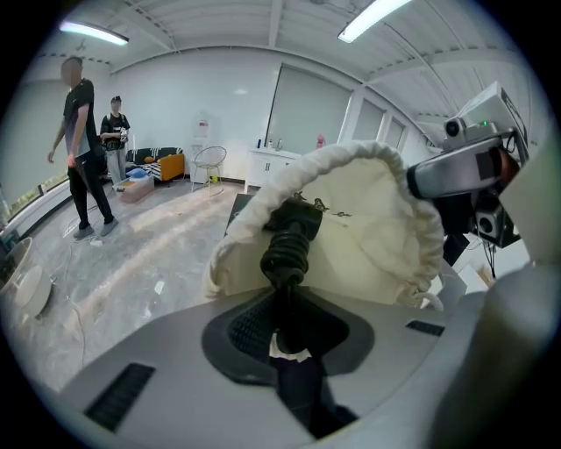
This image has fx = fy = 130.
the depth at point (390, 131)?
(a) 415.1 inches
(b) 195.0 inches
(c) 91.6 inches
c

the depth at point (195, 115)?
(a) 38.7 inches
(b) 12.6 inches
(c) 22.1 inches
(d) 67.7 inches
d

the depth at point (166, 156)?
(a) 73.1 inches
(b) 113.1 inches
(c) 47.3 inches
a

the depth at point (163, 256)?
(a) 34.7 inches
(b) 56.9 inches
a

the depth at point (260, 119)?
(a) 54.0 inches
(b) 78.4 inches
b

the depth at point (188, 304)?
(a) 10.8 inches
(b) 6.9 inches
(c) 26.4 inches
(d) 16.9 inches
c

